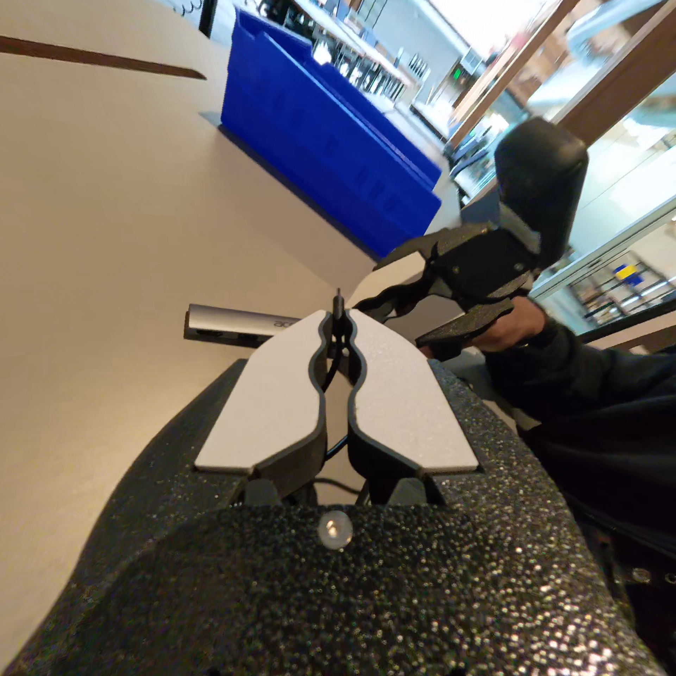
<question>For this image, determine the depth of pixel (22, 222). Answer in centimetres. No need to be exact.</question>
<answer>Roughly 15 centimetres</answer>
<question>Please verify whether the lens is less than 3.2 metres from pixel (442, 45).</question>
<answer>No</answer>
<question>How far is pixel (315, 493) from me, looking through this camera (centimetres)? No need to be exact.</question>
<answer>Roughly 16 centimetres</answer>
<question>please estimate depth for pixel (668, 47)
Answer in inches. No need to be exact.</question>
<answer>Roughly 41 inches</answer>
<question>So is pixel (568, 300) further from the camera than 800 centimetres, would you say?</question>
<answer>No</answer>
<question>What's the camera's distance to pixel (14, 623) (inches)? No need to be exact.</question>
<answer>Roughly 3 inches</answer>
